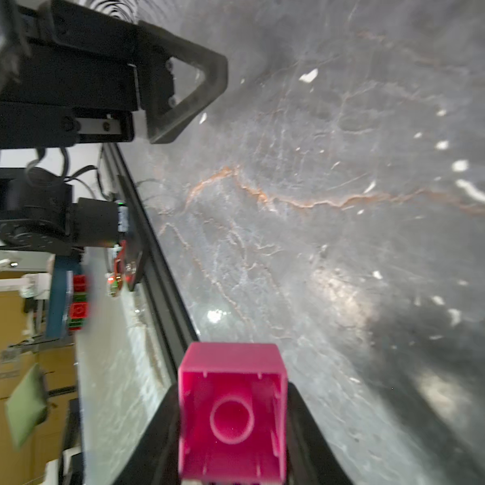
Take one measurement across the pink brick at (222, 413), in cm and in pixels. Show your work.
Actual size: about 3.1 cm
Edges: (180, 413), (287, 413)
Size in the image = 287 - 180 = 107 px
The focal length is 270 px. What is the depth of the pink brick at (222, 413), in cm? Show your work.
Depth = focal length * actual size / size in the image = 270 * 3.1 / 107 = 7.8 cm
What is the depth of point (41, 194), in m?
0.308
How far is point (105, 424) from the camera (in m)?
0.423
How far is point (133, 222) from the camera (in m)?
0.359
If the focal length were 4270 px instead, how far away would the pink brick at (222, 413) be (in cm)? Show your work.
Depth = focal length * actual size / size in the image = 4270 * 3.1 / 107 = 123.7 cm
